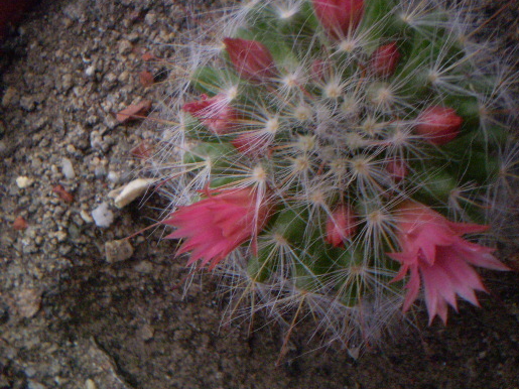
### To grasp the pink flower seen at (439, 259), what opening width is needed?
About 1.9 cm.

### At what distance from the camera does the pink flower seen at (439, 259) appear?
About 11.3 cm.

